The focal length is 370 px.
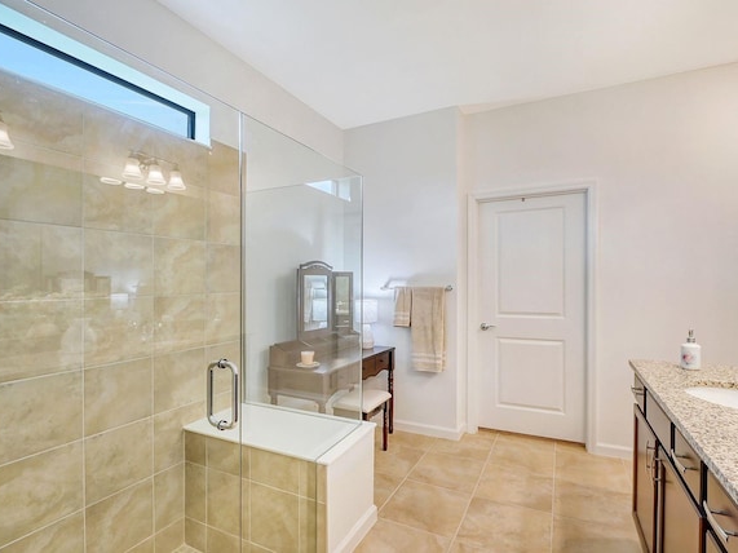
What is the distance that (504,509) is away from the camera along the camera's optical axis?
2100 mm

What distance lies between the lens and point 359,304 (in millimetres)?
2553

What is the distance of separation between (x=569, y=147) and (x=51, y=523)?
12.1 ft

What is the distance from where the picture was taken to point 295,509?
164 cm

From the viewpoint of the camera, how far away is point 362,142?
3447 mm

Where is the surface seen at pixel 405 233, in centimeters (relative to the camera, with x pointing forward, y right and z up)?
(324, 32, 38)

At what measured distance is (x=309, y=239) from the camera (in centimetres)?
236

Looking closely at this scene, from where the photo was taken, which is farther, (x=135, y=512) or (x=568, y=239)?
(x=568, y=239)

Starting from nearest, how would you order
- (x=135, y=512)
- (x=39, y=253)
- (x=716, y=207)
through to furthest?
(x=39, y=253) < (x=135, y=512) < (x=716, y=207)

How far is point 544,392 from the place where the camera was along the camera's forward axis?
9.80 feet

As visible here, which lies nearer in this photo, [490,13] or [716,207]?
[490,13]

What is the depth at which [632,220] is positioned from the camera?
8.71ft

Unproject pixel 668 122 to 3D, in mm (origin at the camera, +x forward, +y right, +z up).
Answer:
(2562, 2094, 1078)

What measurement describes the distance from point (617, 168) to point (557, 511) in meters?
2.33

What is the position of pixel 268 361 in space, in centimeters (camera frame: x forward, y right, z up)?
(221, -59, -50)

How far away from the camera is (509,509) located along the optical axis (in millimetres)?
2101

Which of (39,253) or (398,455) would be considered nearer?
(39,253)

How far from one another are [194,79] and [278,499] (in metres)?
2.23

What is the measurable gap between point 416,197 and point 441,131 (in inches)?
22.4

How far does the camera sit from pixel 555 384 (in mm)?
2949

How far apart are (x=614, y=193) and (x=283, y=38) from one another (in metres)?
2.49

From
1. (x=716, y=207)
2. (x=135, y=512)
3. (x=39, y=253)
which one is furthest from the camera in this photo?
(x=716, y=207)

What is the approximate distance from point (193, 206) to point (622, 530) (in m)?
2.84
